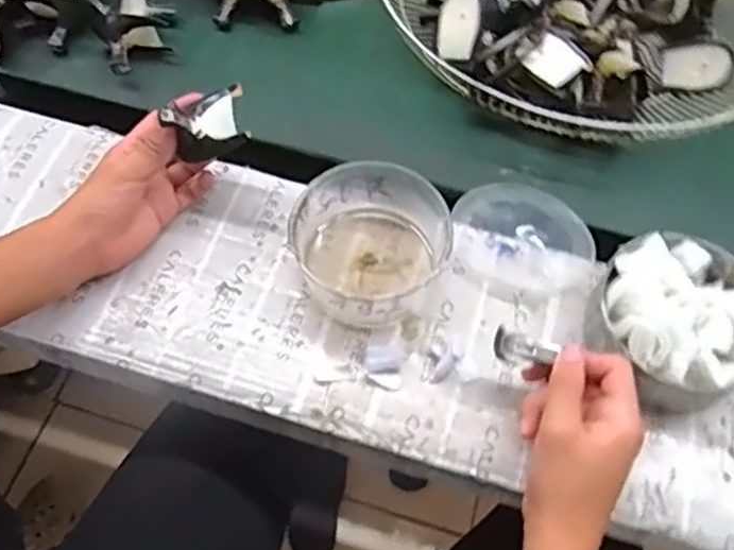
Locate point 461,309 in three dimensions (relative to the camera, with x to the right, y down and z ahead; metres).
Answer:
(0.074, 0.027, 0.569)

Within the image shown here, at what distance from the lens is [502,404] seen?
1.748 feet

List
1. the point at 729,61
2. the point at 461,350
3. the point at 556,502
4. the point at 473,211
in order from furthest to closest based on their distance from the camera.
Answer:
the point at 729,61, the point at 473,211, the point at 461,350, the point at 556,502

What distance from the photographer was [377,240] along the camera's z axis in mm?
591

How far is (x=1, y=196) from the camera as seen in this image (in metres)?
0.612

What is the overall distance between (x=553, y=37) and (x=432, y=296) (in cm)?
28.3

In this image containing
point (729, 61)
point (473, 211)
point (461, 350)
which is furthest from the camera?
point (729, 61)

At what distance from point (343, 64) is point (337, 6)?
0.243ft

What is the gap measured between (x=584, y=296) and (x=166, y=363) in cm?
32.5

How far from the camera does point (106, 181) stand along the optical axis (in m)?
0.546

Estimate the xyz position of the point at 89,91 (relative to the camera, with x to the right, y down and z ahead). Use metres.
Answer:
(-0.271, -0.179, 0.703)

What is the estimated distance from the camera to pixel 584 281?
0.580m

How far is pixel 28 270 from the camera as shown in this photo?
0.518 meters

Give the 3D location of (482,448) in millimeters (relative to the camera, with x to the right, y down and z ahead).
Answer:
(82, 122, 518)

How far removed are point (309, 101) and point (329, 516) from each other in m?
0.818

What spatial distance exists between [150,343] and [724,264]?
437 mm

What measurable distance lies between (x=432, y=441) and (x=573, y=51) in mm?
378

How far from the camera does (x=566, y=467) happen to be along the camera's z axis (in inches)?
17.91

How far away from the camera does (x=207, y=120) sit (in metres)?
0.553

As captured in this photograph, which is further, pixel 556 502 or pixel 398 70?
pixel 398 70

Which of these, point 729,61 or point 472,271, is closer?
point 472,271

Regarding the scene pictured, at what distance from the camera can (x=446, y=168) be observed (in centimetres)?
70.4

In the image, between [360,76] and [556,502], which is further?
[360,76]
